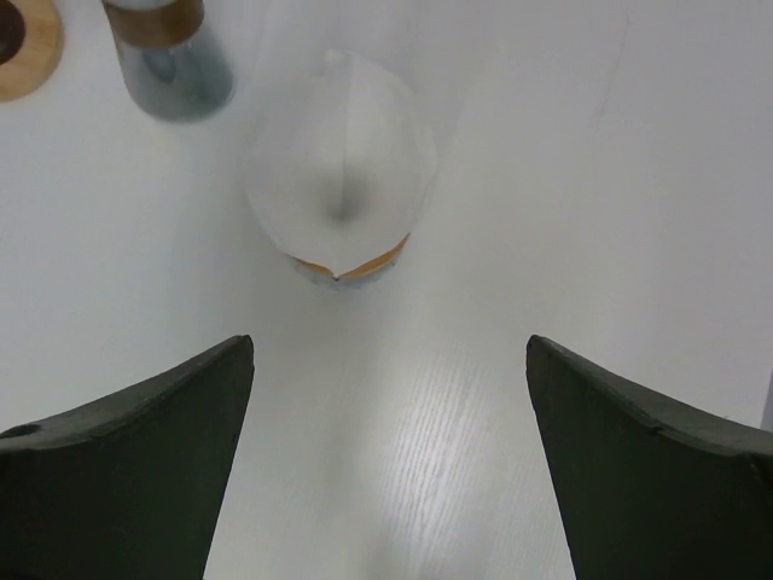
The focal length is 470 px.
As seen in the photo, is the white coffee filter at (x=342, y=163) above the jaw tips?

Yes.

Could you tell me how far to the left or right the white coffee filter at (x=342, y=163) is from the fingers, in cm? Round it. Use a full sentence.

To line the gripper up with the white coffee filter at (x=342, y=163), it needs to move 3cm to the left.

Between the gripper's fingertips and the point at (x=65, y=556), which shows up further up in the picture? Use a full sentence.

In the picture, the gripper's fingertips appear further up.

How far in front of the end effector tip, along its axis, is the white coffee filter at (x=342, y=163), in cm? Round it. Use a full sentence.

The forward offset of the white coffee filter at (x=342, y=163) from the gripper's fingertips along the gripper's axis is 16cm.

